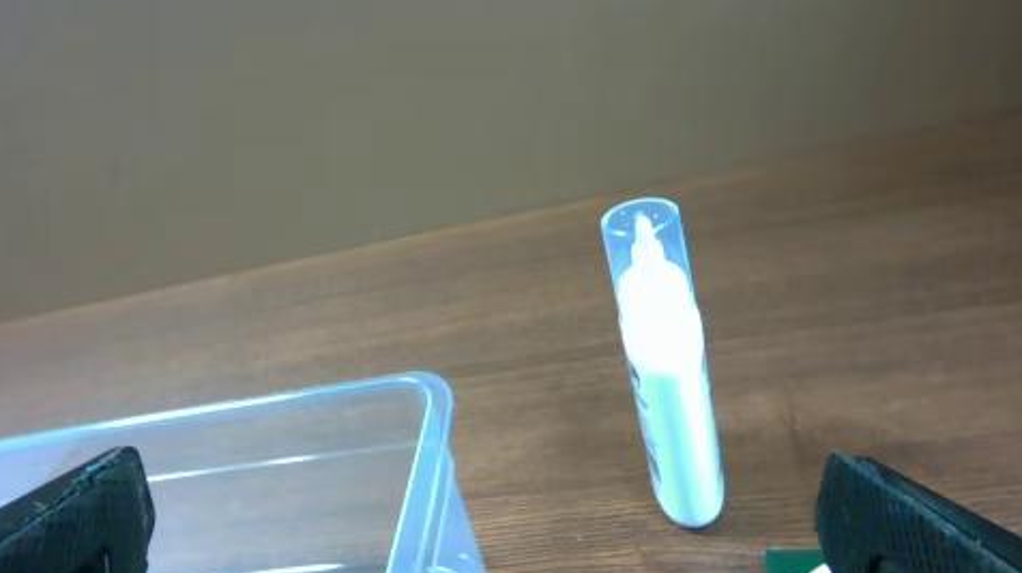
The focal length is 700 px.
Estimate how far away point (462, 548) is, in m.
0.277
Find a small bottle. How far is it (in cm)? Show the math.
Pixel: (645, 239)
Opposite edges: (629, 371), (702, 356)
Size in the image = √((702 - 629)² + (371 - 356)²) = 75 px
Actual size ≈ 2.8 cm
Distance = focal length × actual size / size in the image = 700 × 2.8 / 75 = 26.1 cm
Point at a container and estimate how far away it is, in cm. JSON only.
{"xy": [310, 511], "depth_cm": 32.0}
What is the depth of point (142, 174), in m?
0.650
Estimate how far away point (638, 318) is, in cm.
26.1
